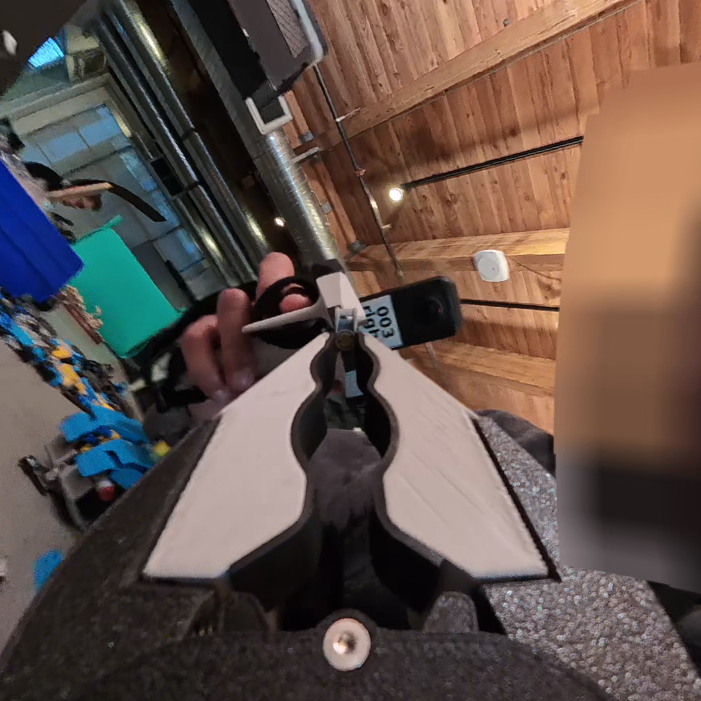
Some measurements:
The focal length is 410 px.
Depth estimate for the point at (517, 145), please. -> roughly 2.90 m
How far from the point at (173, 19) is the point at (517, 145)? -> roughly 4.48 m
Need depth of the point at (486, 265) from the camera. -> roughly 3.10 m
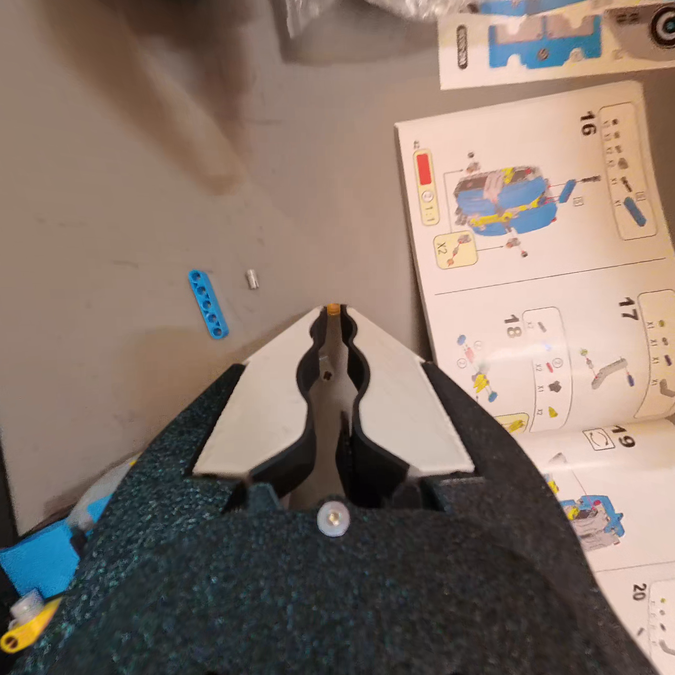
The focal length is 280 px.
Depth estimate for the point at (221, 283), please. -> roughly 0.16 m
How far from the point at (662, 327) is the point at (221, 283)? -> roughly 0.23 m
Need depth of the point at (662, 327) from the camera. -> roughly 0.14 m
